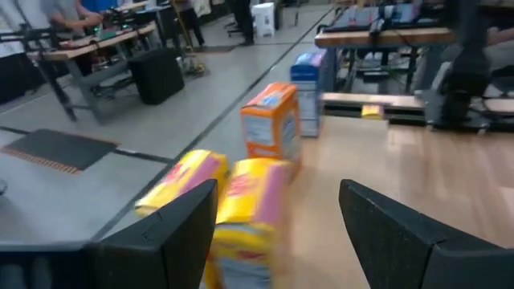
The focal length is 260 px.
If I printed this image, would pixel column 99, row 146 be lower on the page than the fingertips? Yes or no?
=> no
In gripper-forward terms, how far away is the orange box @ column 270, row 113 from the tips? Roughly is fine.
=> 170 mm
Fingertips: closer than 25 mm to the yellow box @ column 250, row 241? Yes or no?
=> no
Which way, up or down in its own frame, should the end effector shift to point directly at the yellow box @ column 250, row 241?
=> down
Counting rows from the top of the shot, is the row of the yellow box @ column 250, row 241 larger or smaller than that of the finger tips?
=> larger
